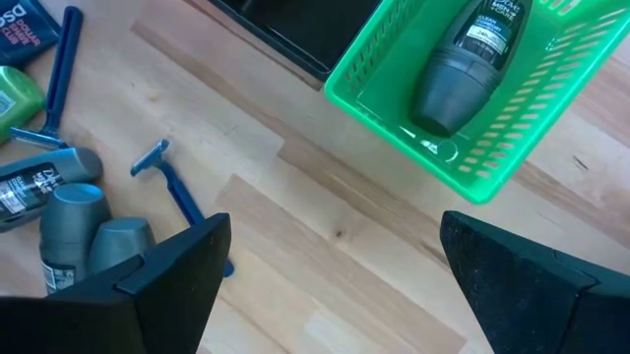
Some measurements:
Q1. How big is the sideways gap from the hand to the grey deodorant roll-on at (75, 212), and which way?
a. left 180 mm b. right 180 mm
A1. a

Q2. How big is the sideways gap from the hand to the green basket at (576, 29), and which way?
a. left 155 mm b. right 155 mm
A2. b

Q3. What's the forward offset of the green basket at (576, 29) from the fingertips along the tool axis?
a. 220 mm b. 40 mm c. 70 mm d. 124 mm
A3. d

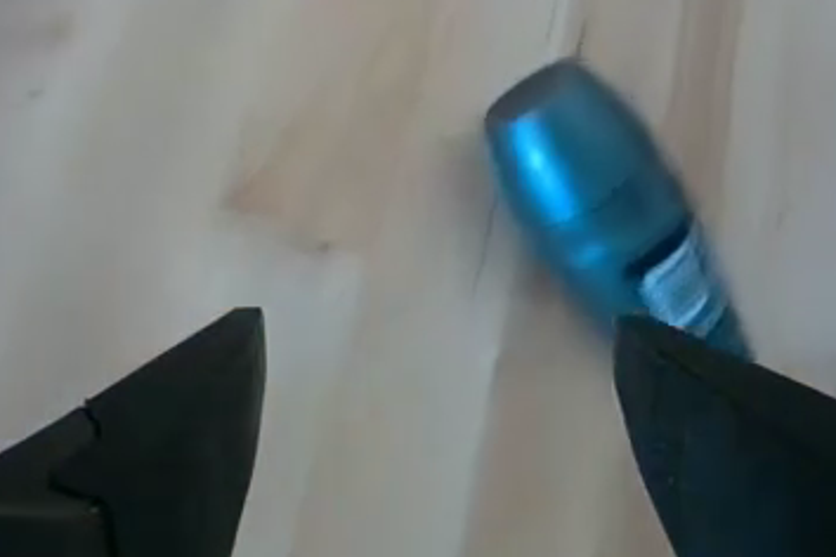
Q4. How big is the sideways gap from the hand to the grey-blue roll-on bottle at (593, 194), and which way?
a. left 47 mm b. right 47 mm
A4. b

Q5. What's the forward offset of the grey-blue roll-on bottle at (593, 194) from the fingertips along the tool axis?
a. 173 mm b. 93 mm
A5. b

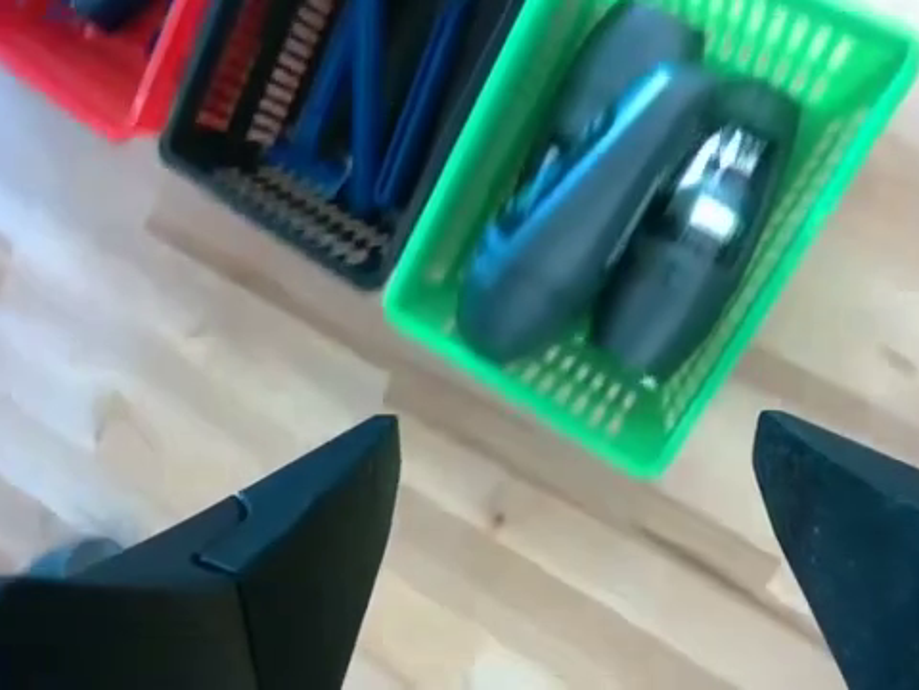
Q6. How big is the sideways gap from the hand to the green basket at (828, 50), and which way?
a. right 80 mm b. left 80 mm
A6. a

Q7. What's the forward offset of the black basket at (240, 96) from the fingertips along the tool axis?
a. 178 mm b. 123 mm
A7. a

